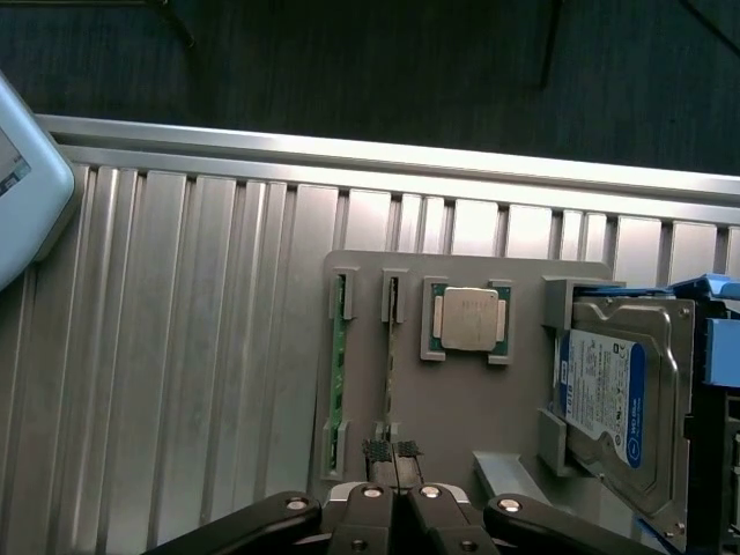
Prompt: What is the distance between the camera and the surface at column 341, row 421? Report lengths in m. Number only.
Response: 0.33

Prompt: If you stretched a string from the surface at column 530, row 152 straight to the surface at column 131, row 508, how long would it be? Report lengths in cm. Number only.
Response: 116

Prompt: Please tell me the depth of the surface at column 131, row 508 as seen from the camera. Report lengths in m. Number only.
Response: 0.34

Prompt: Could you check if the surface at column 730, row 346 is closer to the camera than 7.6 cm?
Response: No

